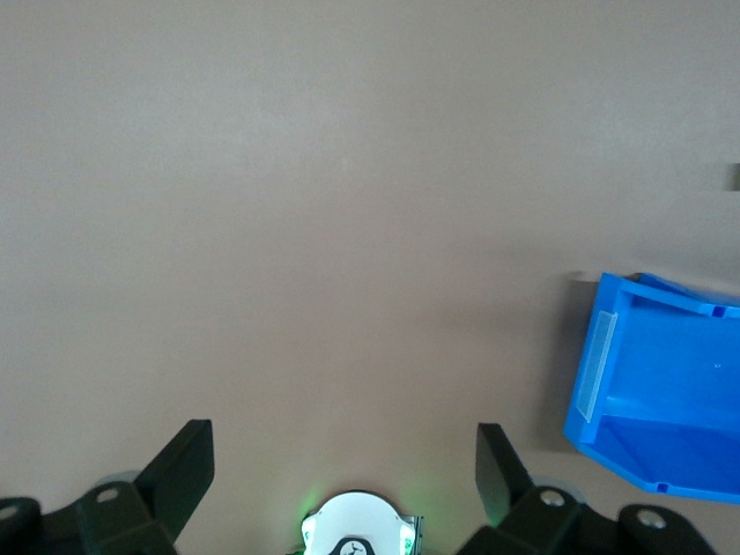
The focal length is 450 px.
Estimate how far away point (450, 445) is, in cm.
69.4
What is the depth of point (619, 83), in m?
0.56
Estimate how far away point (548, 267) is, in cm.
62.1
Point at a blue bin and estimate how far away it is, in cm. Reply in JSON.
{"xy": [653, 413], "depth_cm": 65.1}
